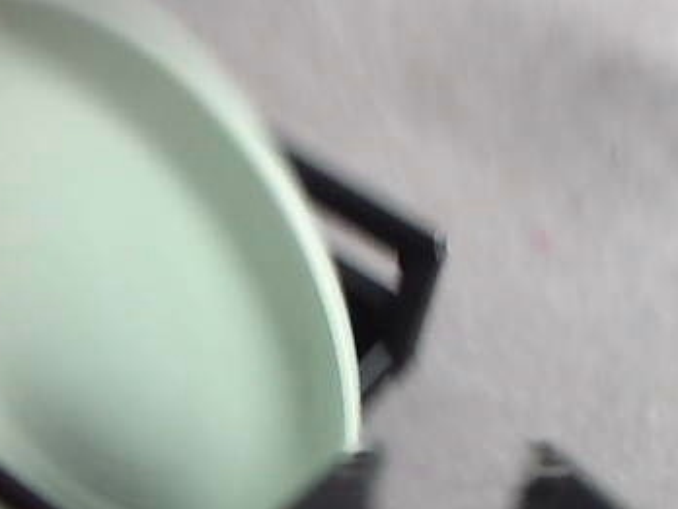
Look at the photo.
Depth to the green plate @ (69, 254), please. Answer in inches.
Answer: roughly 11.7 in
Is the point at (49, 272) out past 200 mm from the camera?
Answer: yes
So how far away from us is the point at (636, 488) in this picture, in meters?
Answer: roughly 0.364 m
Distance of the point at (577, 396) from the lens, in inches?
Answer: roughly 15.4 in
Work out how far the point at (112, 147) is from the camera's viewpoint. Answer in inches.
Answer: roughly 10.9 in
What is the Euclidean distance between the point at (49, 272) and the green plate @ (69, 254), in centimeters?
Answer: roughly 1.1 cm
